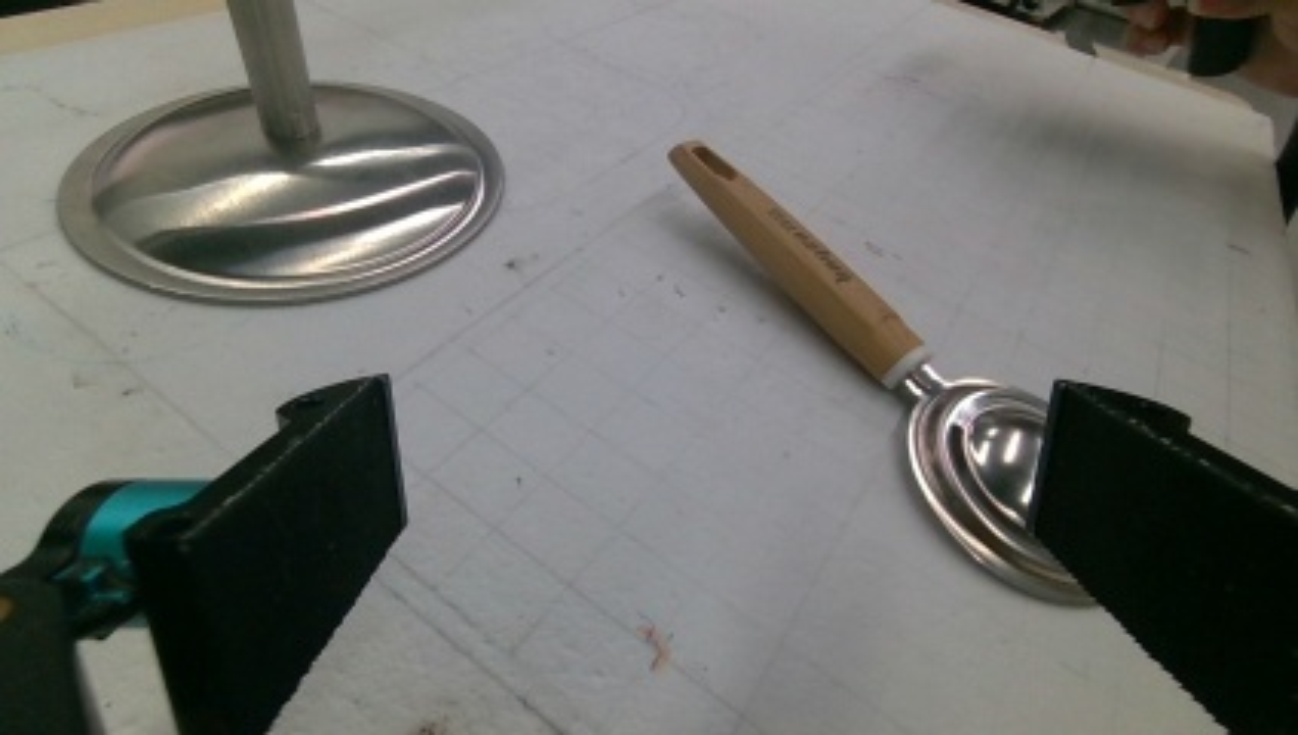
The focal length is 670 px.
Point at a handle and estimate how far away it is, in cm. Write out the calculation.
Pixel: (837, 298)
Opposite edges: (775, 279), (816, 238)
Apparent size = sqrt((816 - 775)^2 + (279 - 238)^2) = 58 px
Real size: about 2.0 cm
Distance from the camera = focal length * real size / apparent size = 670 * 2.0 / 58 = 23.1 cm
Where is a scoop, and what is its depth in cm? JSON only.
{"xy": [975, 430], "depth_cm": 20.0}
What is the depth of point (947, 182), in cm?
32.7
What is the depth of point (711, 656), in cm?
14.6
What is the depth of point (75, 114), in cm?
25.7
